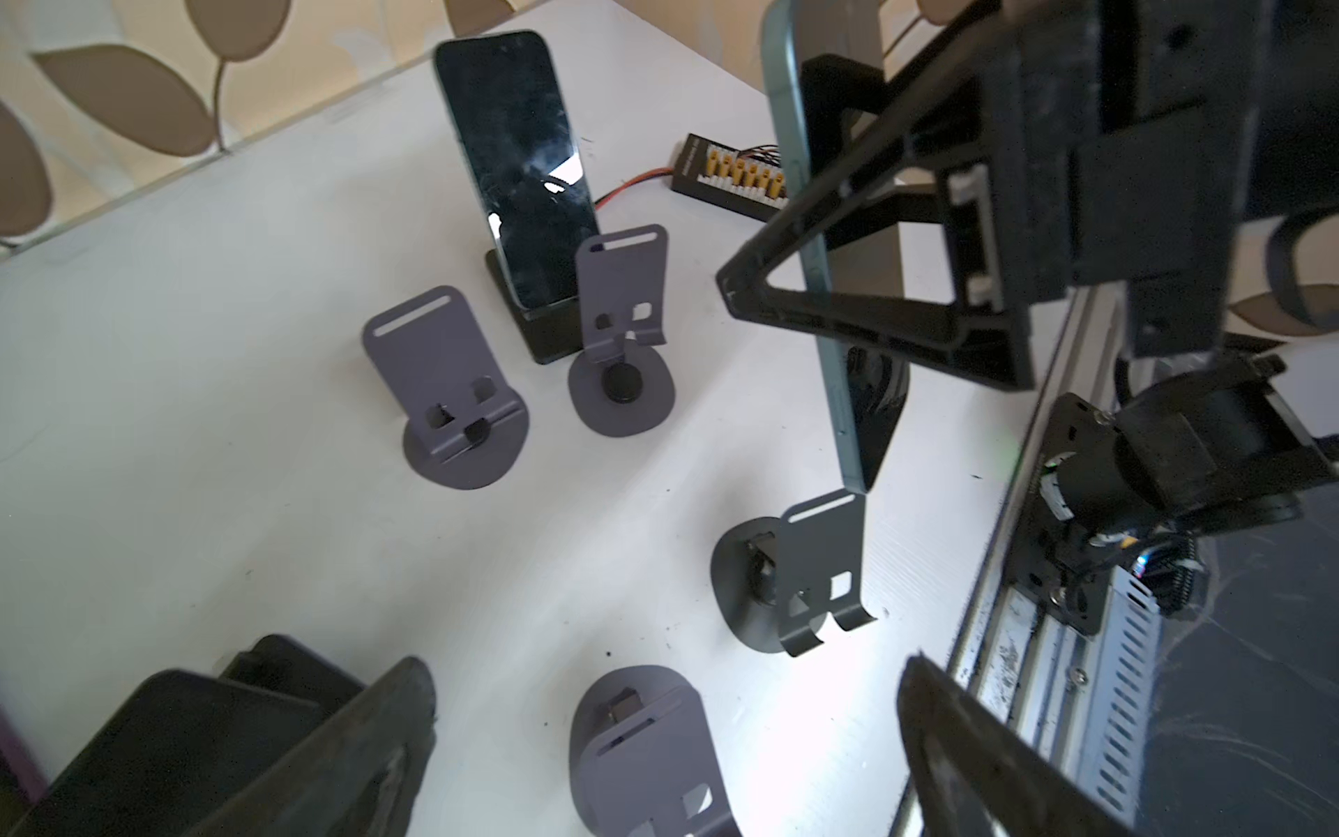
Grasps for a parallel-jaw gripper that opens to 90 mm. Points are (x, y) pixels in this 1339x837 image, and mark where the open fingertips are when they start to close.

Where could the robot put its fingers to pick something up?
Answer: [[372, 388], [493, 330]]

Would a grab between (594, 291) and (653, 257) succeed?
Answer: No

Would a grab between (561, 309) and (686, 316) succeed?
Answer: No

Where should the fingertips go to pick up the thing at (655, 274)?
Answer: [[568, 259], [686, 272]]

